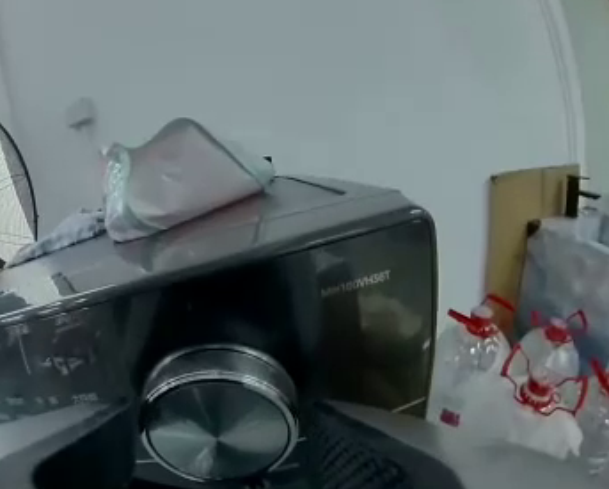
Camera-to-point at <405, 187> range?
About 1.127 m
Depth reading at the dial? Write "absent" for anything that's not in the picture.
About 0.076 m
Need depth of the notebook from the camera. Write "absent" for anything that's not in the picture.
absent
